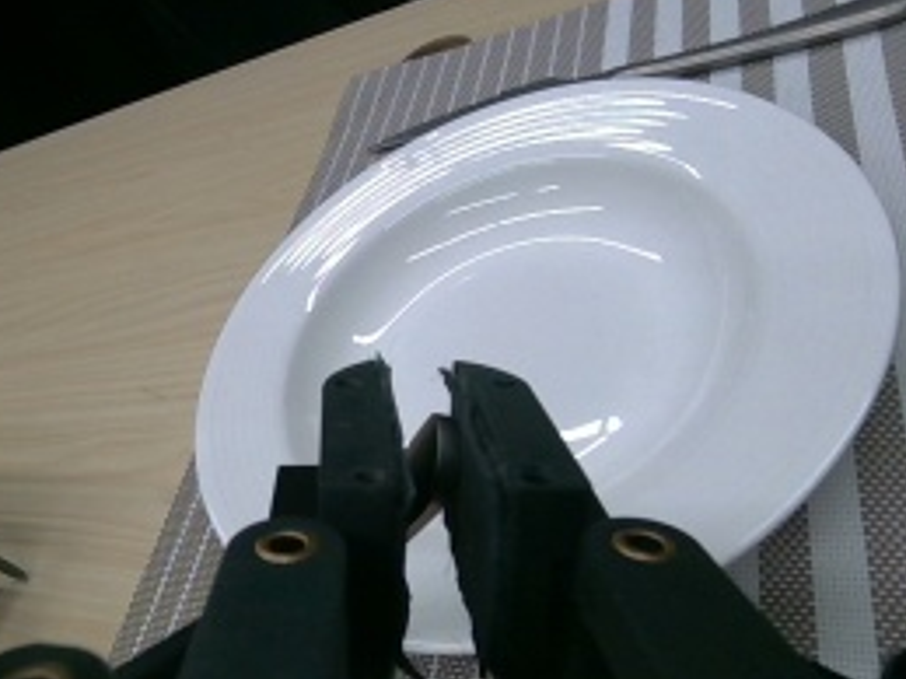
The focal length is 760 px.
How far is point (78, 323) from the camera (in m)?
0.437
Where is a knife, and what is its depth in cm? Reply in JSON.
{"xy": [879, 8], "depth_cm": 27.2}
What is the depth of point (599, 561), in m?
0.069
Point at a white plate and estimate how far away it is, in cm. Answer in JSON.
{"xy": [617, 243], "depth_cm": 26.4}
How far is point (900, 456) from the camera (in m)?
0.187
